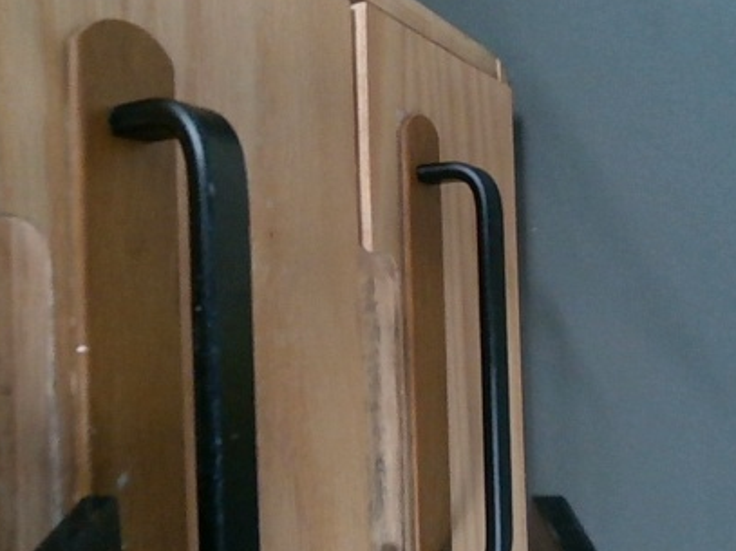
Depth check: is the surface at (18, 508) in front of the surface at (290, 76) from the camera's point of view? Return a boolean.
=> true
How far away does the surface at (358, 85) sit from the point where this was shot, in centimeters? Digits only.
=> 25
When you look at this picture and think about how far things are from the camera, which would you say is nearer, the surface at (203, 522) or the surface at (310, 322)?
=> surface at (203, 522)
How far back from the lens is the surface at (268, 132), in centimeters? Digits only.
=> 21
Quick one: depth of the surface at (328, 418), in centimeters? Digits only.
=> 22
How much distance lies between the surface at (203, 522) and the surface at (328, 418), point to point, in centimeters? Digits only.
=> 9
